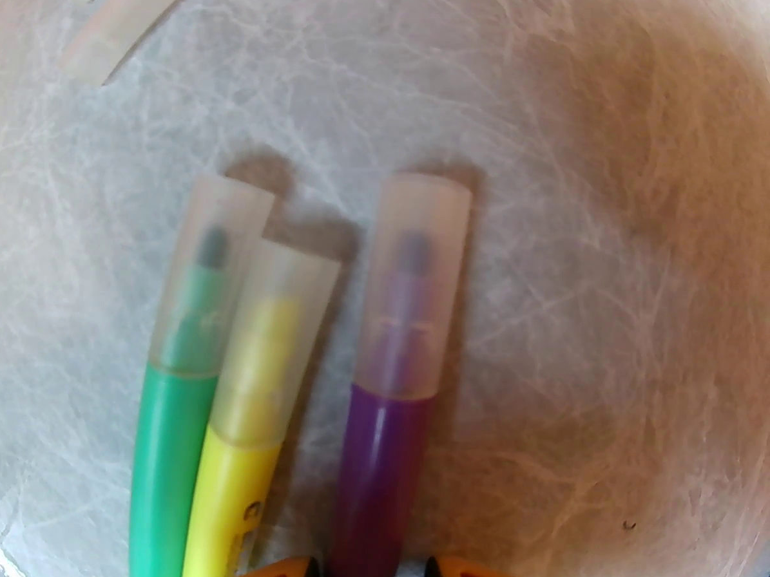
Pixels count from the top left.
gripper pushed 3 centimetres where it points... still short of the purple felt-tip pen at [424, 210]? No.
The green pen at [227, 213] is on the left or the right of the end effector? left
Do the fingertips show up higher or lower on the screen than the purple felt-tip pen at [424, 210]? Lower.
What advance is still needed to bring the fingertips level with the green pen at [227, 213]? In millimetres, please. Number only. 17
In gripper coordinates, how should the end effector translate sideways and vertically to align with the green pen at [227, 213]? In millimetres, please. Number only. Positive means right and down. (-26, -73)
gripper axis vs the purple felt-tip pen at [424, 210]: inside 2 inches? No.
